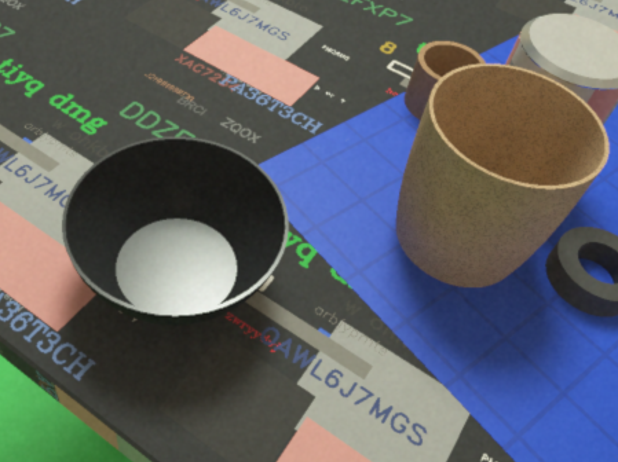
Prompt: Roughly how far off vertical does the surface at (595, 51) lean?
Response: around 90 degrees

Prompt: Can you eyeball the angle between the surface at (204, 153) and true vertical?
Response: around 14 degrees

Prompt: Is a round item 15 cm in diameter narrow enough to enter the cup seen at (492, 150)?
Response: nope

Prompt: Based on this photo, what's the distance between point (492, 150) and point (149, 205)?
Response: around 23 cm

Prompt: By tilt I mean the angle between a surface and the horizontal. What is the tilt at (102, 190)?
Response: around 68 degrees

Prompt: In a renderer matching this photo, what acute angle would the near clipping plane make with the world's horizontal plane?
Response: around 38 degrees

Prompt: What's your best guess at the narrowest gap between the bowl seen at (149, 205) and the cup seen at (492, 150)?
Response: around 8 cm

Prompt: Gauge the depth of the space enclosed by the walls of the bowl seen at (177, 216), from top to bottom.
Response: around 5 cm

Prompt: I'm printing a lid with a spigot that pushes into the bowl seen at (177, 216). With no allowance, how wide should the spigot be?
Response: around 12 cm

